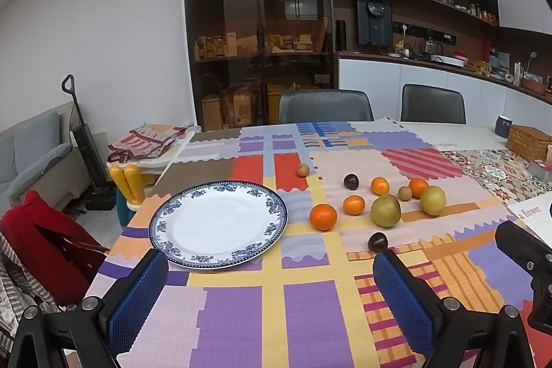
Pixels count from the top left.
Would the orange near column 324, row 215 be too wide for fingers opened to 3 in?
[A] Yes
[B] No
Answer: [B] No
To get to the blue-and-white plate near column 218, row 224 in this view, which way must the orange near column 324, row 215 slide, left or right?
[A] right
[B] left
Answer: [B] left
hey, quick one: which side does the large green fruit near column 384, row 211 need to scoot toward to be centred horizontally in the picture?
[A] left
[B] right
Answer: [A] left
